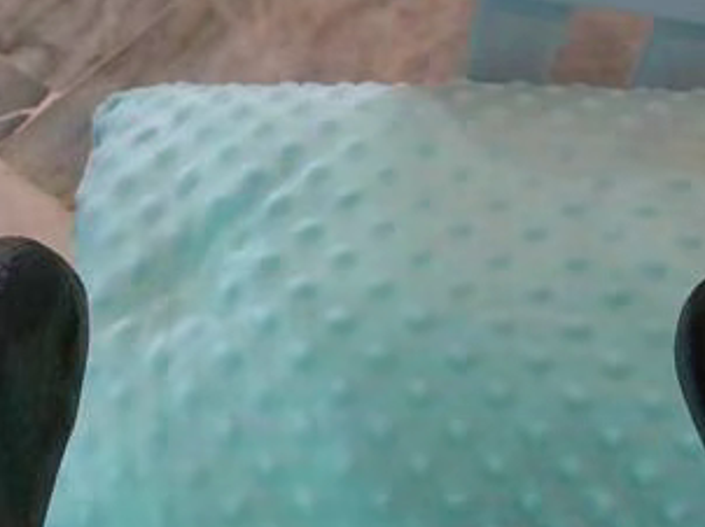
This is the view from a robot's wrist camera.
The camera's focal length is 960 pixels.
which one closer to camera, the spot at pixel [43, 262] or the spot at pixel [127, 94]? Reply in plain English.
The spot at pixel [43, 262] is nearer.
Is the spot at pixel [374, 5] nearer the camera than the spot at pixel [367, 348], or is it the reverse? Reply in plain English.
That would be the spot at pixel [367, 348].
Please estimate how far the spot at pixel [31, 29] lies from the spot at pixel [5, 54]. Reply in plain English.
~4.4 cm
what is distance between the spot at pixel [127, 94] and the spot at pixel [43, 262]
Reply in plain English.
About 40.1 cm.
What is the depth value of the spot at pixel [31, 29]? Reply in plain English.
Maybe 103.2 cm.
